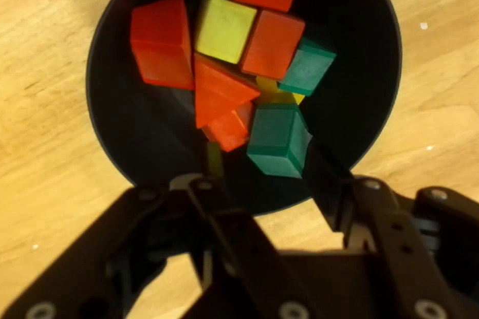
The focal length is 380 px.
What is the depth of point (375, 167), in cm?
32.0
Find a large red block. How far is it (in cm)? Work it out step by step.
Pixel: (162, 41)
Edge pixels: (154, 2), (167, 86)
Size in pixels = √((167 − 154)² + (86 − 2)²) = 85 px
True size ≈ 4.7 cm
Distance = focal length × true size / size in pixels = 380 × 4.7 / 85 = 21.0 cm
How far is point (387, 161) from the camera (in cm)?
31.7
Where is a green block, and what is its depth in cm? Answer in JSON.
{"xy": [278, 139], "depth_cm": 22.4}
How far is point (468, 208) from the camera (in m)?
0.112
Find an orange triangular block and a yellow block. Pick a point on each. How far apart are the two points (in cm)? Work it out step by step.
Orange triangular block: at (221, 90), depth ≈ 22.6 cm
Yellow block: at (225, 28), depth ≈ 20.7 cm
Difference in the image plane ≈ 3.2 cm
Depth difference = 22.6 − 20.7 = 1.9 cm
Total distance = √(difference in the image plane² + depth difference²) = √(3.2² + 1.9²) = 3.7 cm
